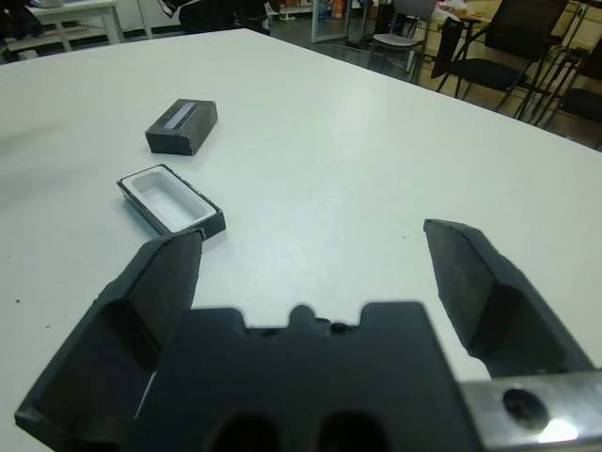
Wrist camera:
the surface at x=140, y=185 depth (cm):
27.8
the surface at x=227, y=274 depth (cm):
23.1
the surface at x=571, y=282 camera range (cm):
24.5
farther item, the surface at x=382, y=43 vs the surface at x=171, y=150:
surface at x=382, y=43
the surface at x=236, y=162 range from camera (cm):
34.8
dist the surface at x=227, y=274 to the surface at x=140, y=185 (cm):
13.9
